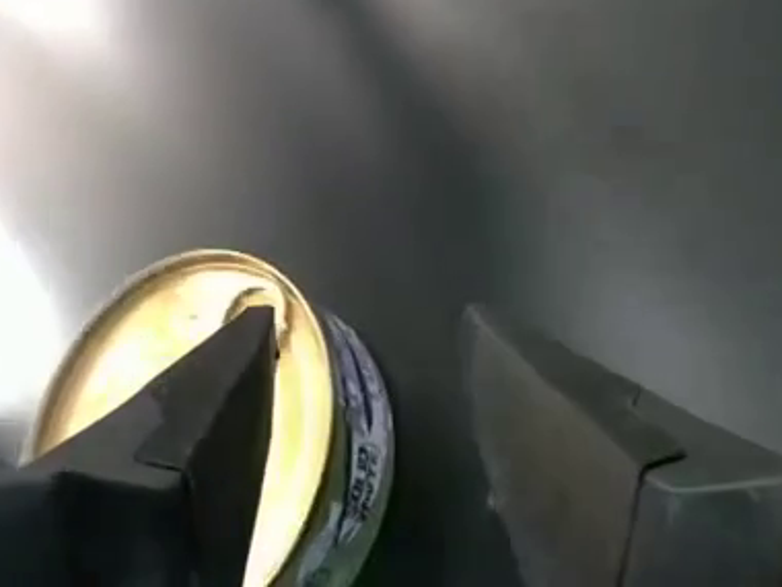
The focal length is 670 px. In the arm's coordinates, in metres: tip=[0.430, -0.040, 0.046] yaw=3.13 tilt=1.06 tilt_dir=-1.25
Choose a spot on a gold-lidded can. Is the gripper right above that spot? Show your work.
Gold-lidded can: pixel (328, 470)
Spot straight below the gripper: (488, 428)
Offset right in the picture ≈ -0.020 m
Offset up in the picture ≈ -0.014 m
Picture right, in the arm's axes = (cos(yaw), sin(yaw)) = (cos(3.13), sin(3.13)) = (-1.000, 0.012)
Picture up, in the arm's axes = (-sin(yaw), cos(yaw)) = (-0.012, -1.000)
Move = offset right × picture right + offset up × picture up = -0.020 × (-1.000, 0.012) + (-0.014) × (-0.012, -1.000) = (0.020, 0.014) m
Target = tip + move = (0.430, -0.040) + (0.020, 0.014) = (0.450, -0.026) m
Length of the move = √(0.020² + 0.014²) = 0.024 m
Lined up (within 0.02 m)? 0.024 ≥ 0.02, so no
